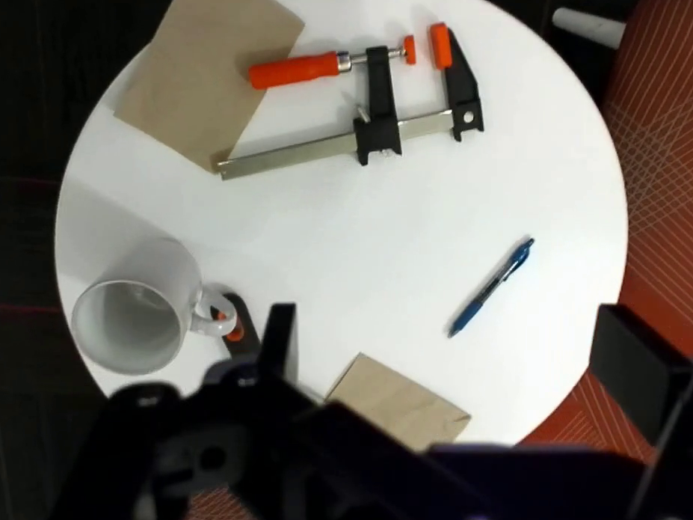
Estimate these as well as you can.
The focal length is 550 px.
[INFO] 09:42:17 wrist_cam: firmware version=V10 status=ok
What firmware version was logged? The logged firmware version is V10.
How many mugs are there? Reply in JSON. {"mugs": 1}
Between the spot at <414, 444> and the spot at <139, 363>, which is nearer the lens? spot at <139, 363>
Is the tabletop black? No, it's white.
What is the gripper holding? Nothing that can be seen.
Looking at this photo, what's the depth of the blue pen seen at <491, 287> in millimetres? 605
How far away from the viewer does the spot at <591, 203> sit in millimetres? 584
